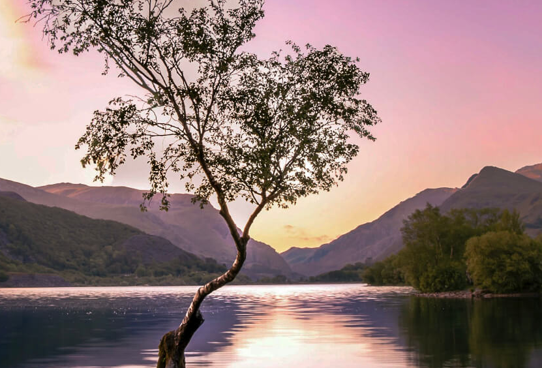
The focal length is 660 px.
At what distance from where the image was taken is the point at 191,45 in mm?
27211

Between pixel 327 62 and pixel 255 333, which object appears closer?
pixel 327 62

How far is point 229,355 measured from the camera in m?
50.1

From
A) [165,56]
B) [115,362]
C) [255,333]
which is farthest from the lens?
[255,333]

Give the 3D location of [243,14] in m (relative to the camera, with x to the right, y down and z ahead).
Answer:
(-1.19, -7.26, 28.27)

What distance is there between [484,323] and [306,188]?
5919cm

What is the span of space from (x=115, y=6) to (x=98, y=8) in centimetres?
68

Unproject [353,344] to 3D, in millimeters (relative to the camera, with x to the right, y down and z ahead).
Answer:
(7132, 13901, 57811)

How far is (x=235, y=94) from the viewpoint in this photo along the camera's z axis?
28314 mm

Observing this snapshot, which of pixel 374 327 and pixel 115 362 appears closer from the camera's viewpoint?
pixel 115 362

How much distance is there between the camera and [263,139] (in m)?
28.7

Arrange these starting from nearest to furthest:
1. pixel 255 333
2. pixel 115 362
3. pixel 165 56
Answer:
pixel 165 56, pixel 115 362, pixel 255 333

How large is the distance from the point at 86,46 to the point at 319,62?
32.8ft

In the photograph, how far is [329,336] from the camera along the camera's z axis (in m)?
65.8

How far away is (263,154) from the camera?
91.9ft

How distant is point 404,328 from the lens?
74645mm

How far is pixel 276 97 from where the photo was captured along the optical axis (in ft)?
94.9

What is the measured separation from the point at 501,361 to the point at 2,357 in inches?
1423

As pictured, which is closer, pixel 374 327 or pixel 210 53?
pixel 210 53

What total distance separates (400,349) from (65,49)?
37.3 meters

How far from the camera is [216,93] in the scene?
28.2 meters

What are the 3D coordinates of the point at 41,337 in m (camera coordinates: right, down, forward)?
(-23.88, 15.89, 66.67)

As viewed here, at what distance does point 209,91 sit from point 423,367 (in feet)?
81.1
